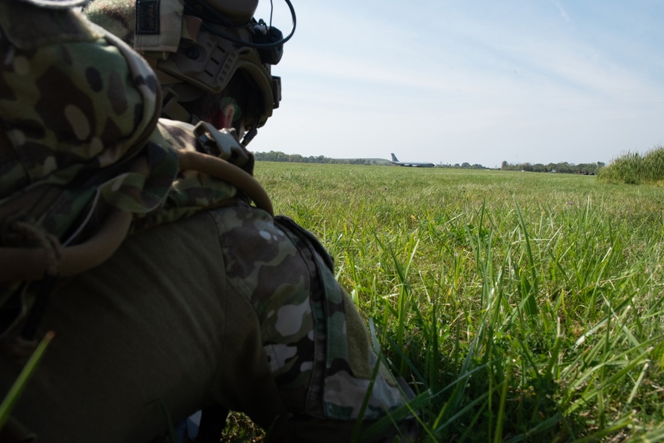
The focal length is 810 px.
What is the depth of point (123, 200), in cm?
72.8
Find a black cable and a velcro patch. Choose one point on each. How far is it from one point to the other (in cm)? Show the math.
Black cable: at (258, 44), depth: about 131.5 cm
Velcro patch: at (158, 19), depth: about 122.3 cm
Difference in the image plane: about 14.9 cm
Depth difference = 131.5 - 122.3 = 9.2 cm
Straight-line distance = sqrt(difference in the image plane^2 + depth difference^2) = sqrt(14.9^2 + 9.2^2) = 17.5 cm
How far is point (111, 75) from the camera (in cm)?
70.9
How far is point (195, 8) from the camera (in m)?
1.286
